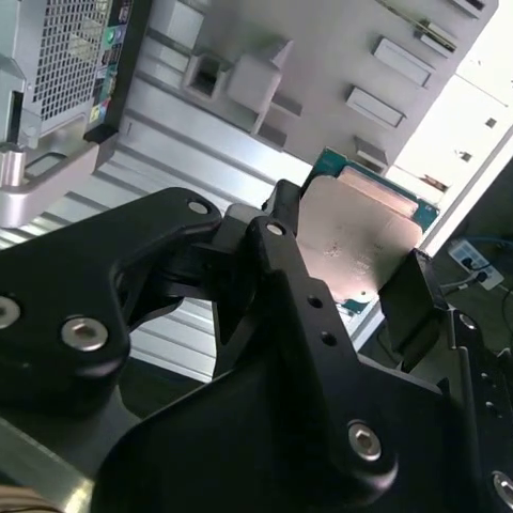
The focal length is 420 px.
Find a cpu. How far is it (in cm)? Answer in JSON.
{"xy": [360, 224], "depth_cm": 14.0}
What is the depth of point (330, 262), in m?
0.15
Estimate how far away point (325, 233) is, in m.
0.14
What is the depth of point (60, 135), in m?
0.33
